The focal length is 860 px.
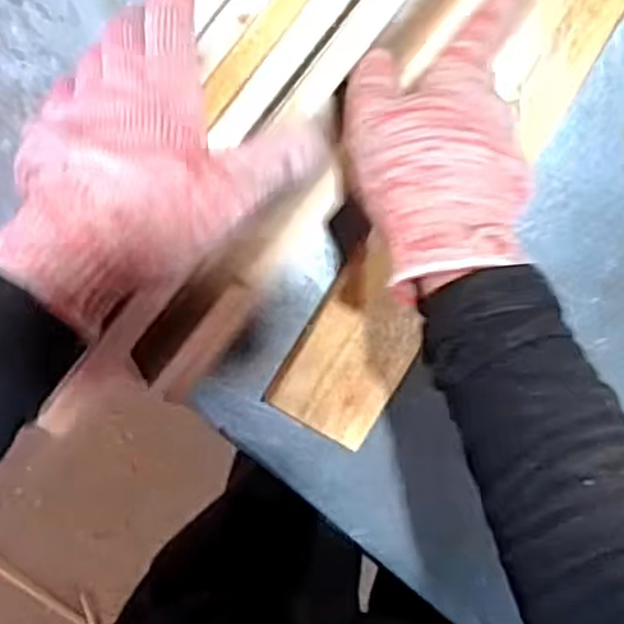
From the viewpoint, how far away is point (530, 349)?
0.343 m

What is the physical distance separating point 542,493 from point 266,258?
0.176m

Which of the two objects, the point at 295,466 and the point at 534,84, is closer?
the point at 534,84

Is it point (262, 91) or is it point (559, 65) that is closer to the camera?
point (262, 91)

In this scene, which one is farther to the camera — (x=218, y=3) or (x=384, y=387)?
(x=384, y=387)

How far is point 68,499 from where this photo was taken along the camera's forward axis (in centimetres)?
125.8

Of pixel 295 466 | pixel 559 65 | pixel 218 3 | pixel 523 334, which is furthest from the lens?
pixel 295 466

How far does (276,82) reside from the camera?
41.5 cm

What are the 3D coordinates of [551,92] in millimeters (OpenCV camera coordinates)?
(131, -120, 461)

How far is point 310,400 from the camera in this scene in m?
0.486

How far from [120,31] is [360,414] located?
0.786 feet

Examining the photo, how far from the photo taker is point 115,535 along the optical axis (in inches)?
50.56

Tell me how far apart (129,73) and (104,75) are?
1.6cm

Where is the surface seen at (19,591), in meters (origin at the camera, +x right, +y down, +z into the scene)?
(-0.410, 0.388, 1.268)

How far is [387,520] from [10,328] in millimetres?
264

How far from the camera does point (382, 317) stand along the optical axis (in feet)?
1.572

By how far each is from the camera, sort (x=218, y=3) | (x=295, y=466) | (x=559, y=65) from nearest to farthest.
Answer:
(x=218, y=3), (x=559, y=65), (x=295, y=466)

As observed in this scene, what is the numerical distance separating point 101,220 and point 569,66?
0.271 m

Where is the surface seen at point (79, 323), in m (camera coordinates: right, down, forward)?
(-0.089, 0.004, 0.337)

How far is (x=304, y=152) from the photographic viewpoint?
367 mm

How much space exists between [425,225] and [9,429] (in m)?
0.186

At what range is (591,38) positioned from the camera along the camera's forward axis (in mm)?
457

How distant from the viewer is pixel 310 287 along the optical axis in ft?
1.622
